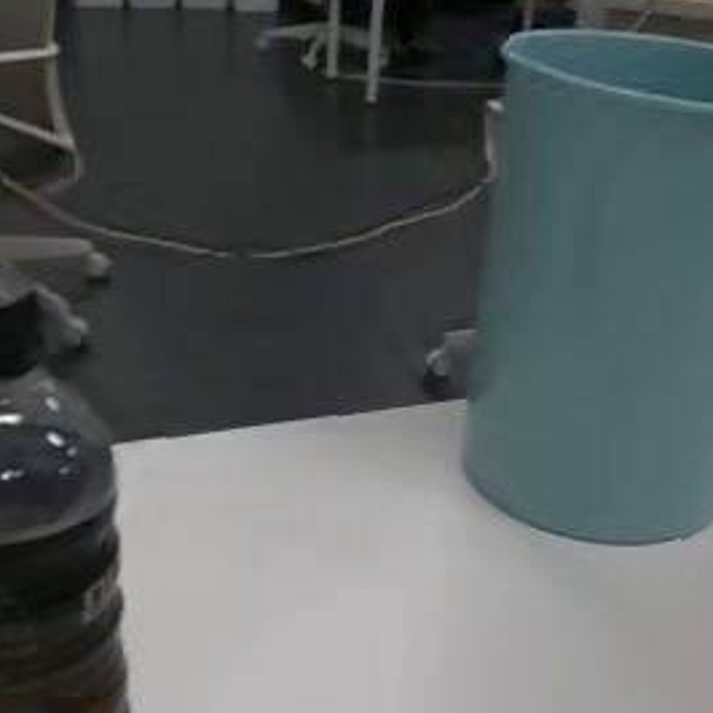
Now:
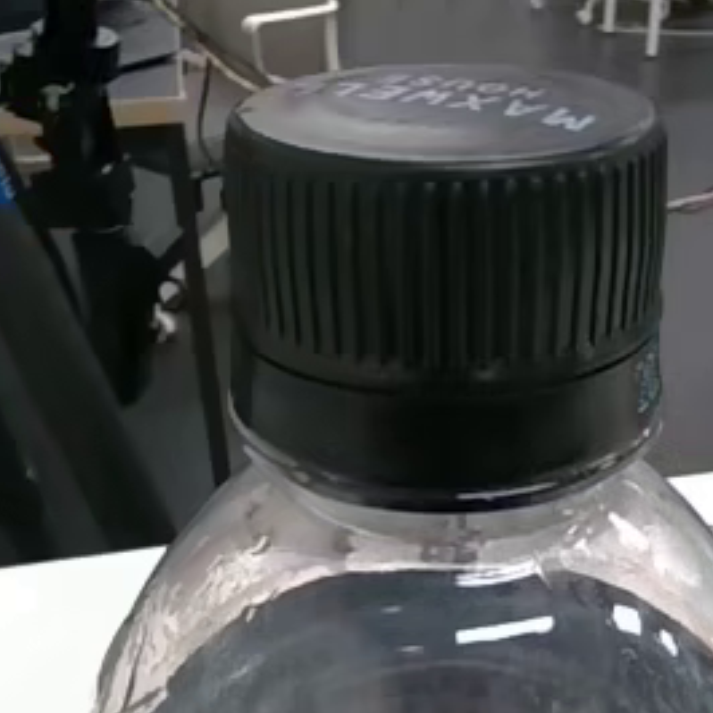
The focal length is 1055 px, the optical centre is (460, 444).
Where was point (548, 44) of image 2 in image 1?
[275, 83]
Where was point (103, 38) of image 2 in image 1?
out of view
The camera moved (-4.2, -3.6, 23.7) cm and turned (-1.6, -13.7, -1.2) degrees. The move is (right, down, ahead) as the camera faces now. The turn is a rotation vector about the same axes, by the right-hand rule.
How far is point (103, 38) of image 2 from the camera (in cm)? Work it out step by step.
In image 1: out of view, so can't triangulate
Depth ~ 59.1 cm
